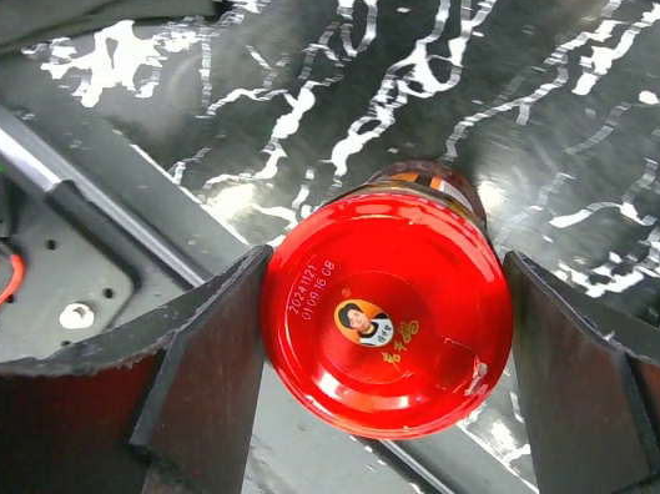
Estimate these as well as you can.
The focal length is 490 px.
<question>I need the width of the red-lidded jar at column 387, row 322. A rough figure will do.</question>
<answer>approximately 6 cm</answer>
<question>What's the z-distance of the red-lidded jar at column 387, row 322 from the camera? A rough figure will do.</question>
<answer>approximately 12 cm</answer>
